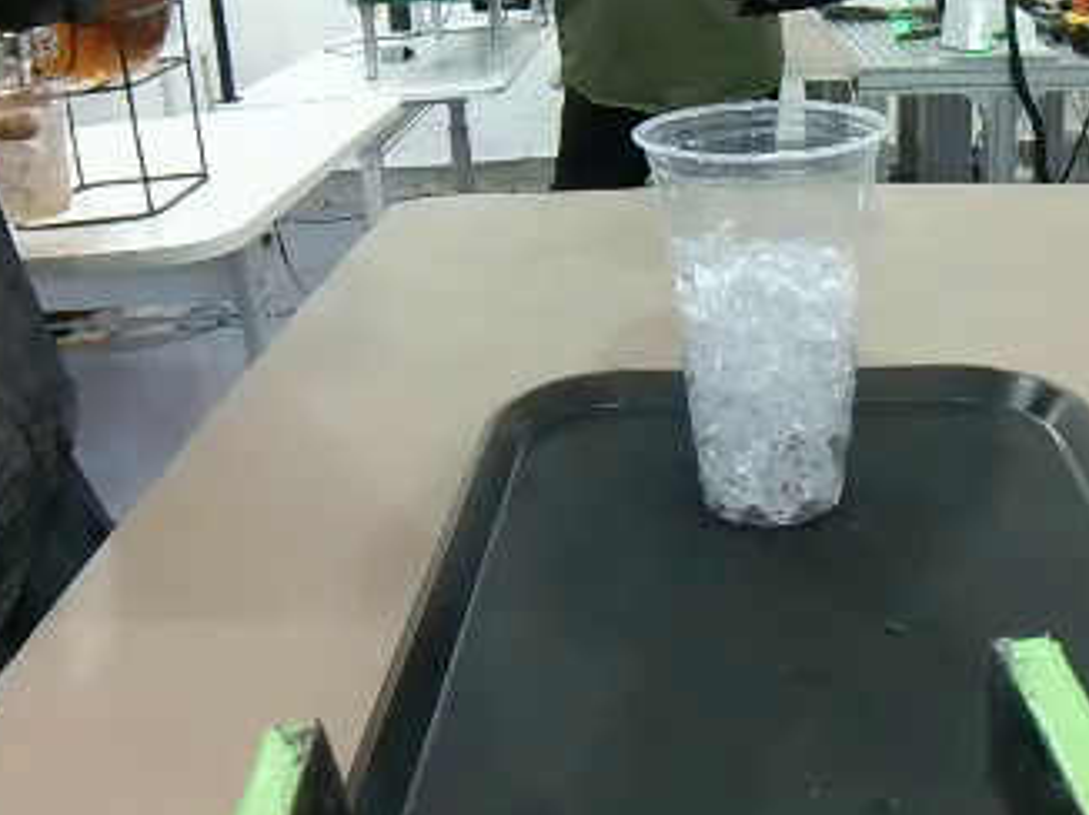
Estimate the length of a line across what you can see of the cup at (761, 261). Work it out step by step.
True size ≈ 16.0 cm
Opposite edges: (761, 105), (761, 526)
Apparent size = 526 - 105 = 421 px
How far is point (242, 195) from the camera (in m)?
0.992
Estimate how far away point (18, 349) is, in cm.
53.0
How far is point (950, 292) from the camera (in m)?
0.672
